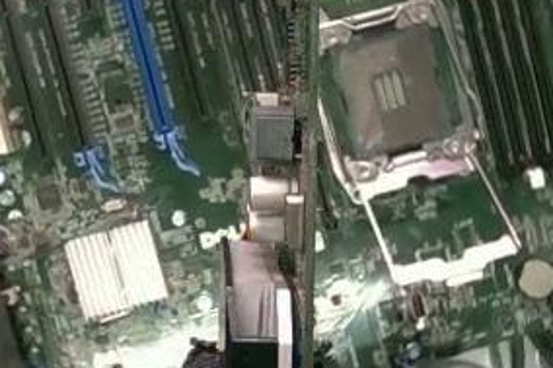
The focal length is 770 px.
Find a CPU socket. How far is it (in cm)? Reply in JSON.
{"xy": [402, 94], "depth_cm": 39.3}
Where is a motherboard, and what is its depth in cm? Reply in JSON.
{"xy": [131, 94], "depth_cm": 39.1}
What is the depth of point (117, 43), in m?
0.389
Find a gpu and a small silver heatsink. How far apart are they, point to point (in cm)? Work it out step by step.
Gpu: pixel (263, 308), depth ≈ 13.3 cm
Small silver heatsink: pixel (119, 273), depth ≈ 38.9 cm
Offset in the image plane ≈ 7.1 cm
Depth offset = 38.9 - 13.3 = 25.6 cm
Straight-line distance = sqrt(offset in the image plane^2 + depth offset^2) = sqrt(7.1^2 + 25.6^2) = 26.6 cm
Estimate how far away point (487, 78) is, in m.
0.391
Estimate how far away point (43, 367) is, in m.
0.400
